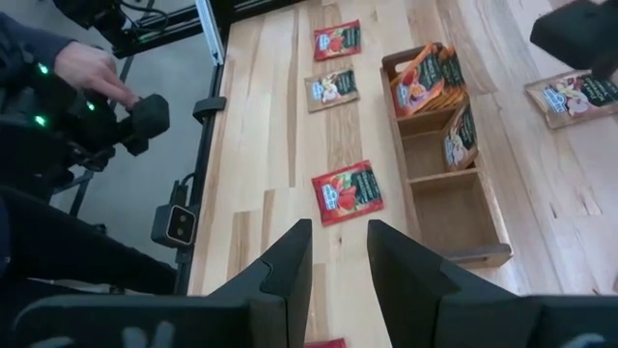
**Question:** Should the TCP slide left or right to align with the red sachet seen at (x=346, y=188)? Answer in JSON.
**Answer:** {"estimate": "right"}

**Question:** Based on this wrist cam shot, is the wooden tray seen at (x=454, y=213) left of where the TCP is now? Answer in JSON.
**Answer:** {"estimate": false}

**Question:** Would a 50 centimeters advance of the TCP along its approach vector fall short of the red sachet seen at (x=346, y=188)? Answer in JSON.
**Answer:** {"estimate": false}

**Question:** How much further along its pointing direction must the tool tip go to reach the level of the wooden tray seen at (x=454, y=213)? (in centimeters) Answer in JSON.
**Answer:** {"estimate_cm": 19.6}

